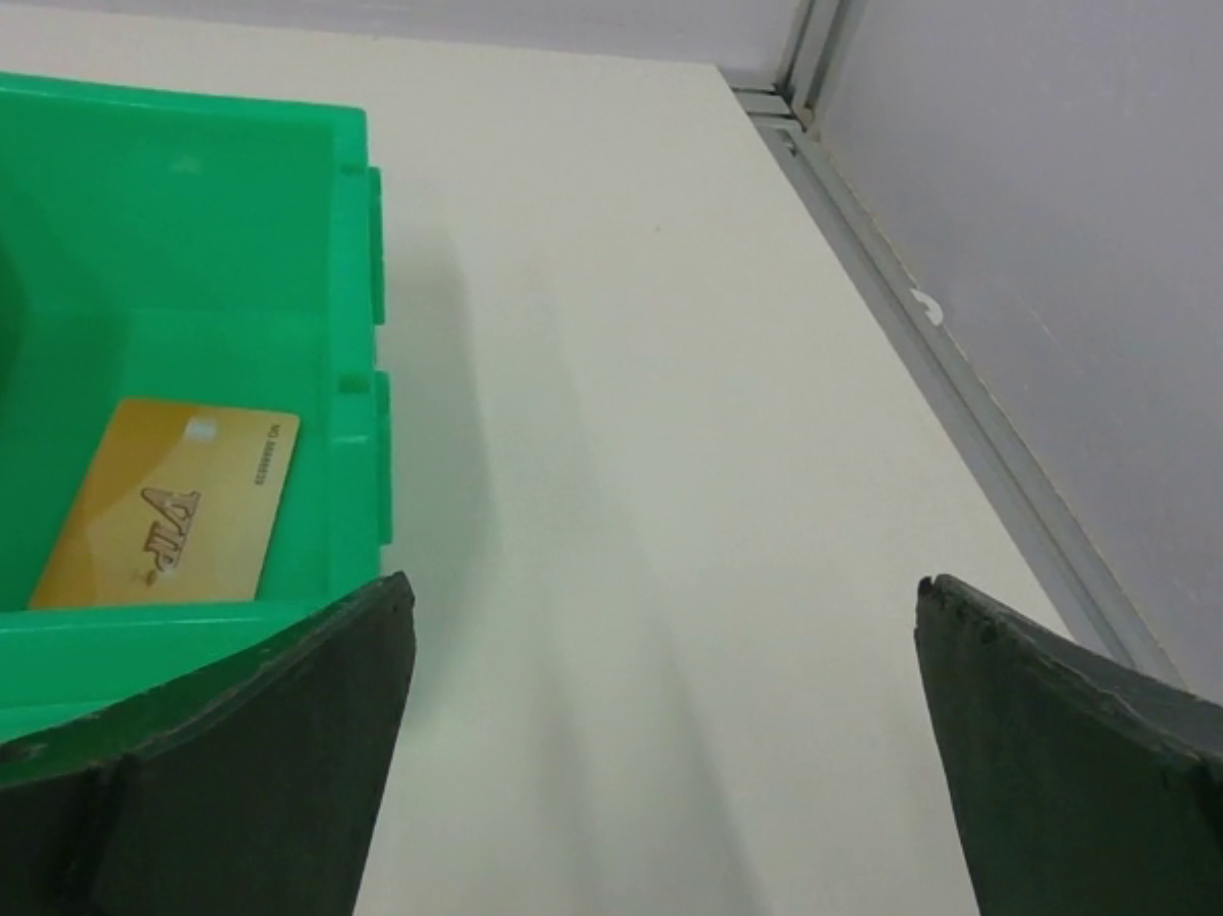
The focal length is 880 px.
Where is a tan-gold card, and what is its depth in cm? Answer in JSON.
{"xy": [169, 524], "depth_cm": 24.9}
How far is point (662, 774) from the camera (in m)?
0.239
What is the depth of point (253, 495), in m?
0.261
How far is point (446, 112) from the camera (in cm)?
43.9
